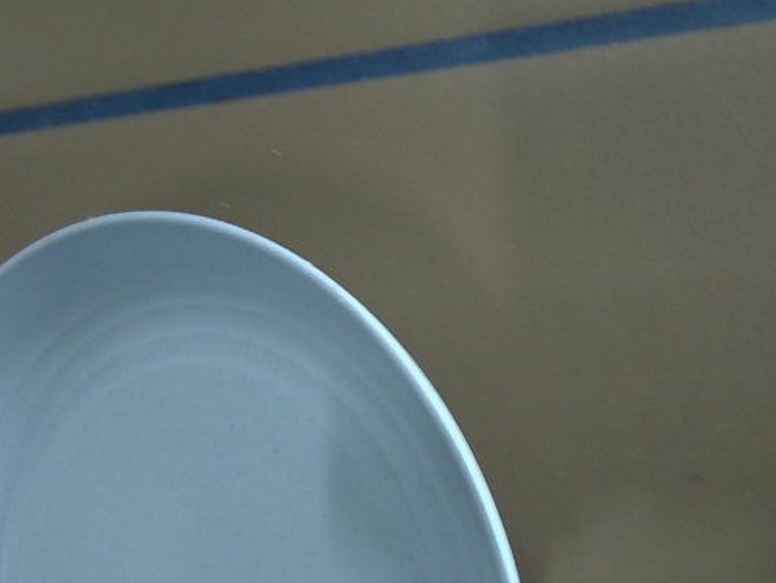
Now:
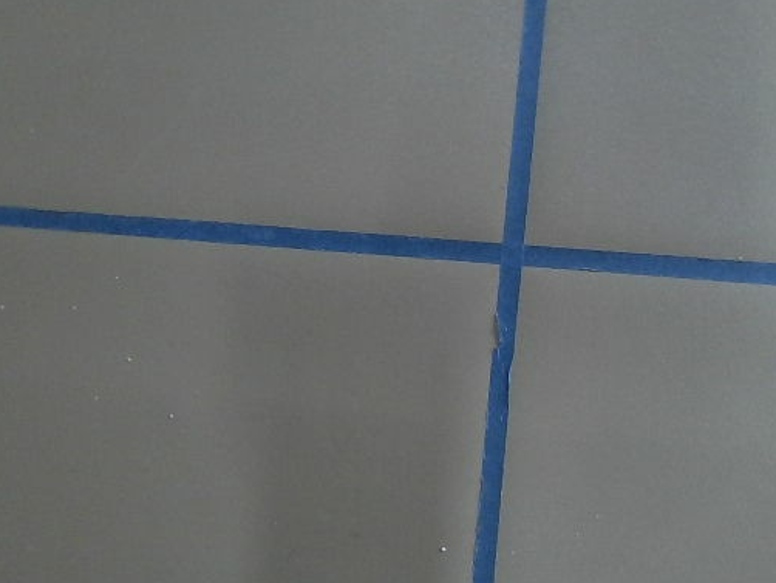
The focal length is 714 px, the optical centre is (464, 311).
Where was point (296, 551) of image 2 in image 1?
[600, 516]
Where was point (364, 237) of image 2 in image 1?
[626, 17]
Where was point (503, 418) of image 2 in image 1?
out of view
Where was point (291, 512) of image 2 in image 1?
[583, 455]
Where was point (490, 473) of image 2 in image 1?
out of view
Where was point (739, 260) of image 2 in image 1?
out of view
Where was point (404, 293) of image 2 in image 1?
[706, 85]
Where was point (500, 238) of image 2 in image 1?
out of view
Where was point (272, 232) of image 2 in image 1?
[485, 43]
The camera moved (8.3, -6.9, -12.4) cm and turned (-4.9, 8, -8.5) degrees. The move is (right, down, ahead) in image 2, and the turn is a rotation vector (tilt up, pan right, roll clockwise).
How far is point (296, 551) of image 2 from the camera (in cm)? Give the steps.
In image 1: (600, 516)
Lens distortion: small
Corrected for the turn = (600, 516) rotated by (4.9, -8, 8.5) degrees = (471, 459)
Shift in x = 471 − 296 = 175 px
Pixels from centre = 471 − 464 = 7 px
Depth = (focal length × move right − pixels from centre × move ahead) ÷ shift = (714 × 8.3 − 7 × (-12.4)) ÷ 175 = (5926.2 − (-86.8)) ÷ 175 = 6013 ÷ 175 = 34.4 cm
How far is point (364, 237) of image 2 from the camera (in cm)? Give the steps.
In image 1: (626, 17)
Lens distortion: small
Corrected for the turn = (626, 17) rotated by (4.9, -8, 8.5) degrees = (575, -28)
Shift in y = -28 − 237 = -265 px
Pixels from centre = -28 − 311 = -339 px
Depth = (focal length × move down − pixels from centre × move ahead) ÷ shift = (714 × (-6.9) − (-339) × (-12.4)) ÷ (-265) = (-4926.6 − 4203.6) ÷ (-265) = -9130.2 ÷ (-265) = 34.5 cm
